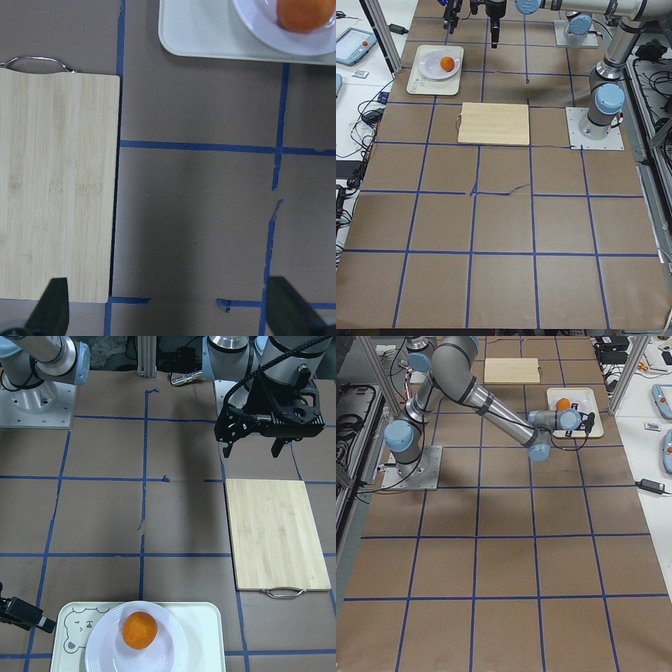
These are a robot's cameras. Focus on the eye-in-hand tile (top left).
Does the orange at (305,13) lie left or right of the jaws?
Right.
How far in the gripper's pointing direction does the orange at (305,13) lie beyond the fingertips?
About 11.1 inches.
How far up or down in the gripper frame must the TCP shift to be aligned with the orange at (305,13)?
Up: 8.9 inches.
